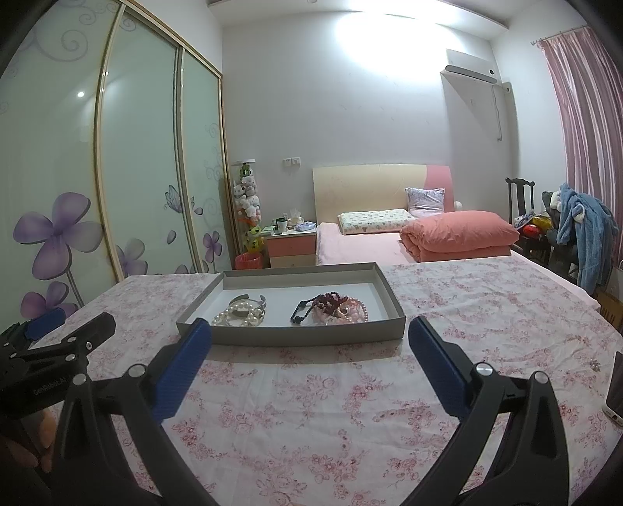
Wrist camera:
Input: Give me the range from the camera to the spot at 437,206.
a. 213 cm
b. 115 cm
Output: a
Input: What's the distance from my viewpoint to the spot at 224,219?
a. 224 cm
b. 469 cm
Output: a
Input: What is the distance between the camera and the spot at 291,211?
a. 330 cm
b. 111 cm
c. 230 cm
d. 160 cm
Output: c
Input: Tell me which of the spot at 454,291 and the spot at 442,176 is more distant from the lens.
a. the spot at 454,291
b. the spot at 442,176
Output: b
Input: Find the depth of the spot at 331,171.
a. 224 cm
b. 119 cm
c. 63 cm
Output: a
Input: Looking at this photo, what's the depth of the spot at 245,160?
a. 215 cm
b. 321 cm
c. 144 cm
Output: a
